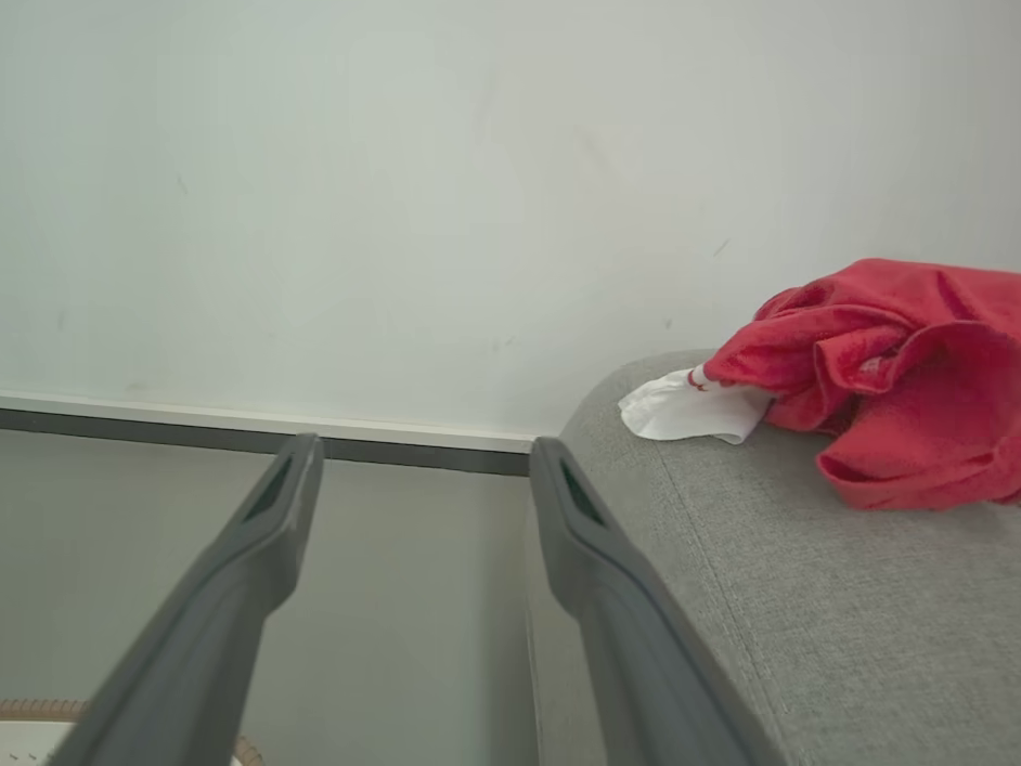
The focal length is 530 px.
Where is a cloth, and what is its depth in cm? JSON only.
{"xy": [942, 363], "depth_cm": 19.0}
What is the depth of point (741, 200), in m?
0.531
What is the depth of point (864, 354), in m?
0.212
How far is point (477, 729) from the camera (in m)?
0.480
